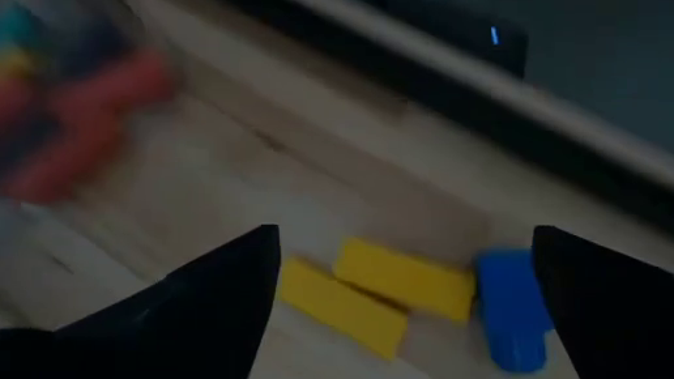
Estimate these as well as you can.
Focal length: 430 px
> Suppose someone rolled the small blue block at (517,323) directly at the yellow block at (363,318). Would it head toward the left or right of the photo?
Left.
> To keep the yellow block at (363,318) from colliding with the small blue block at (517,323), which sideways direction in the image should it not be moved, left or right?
Right.
